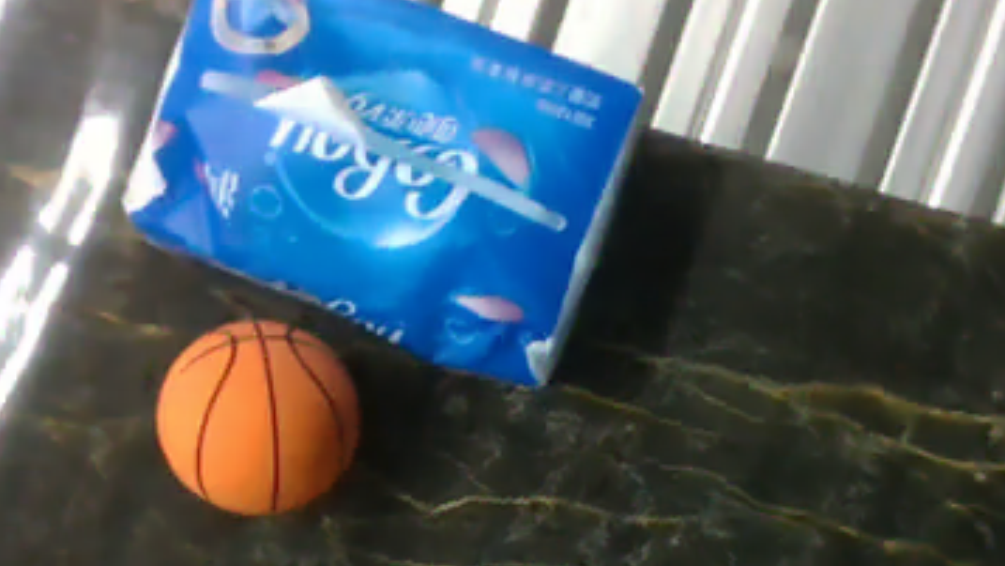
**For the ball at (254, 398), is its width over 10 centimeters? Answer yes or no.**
no

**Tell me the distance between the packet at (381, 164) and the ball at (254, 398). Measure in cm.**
7.7 centimeters

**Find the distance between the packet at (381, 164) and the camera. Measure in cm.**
37.0 centimeters

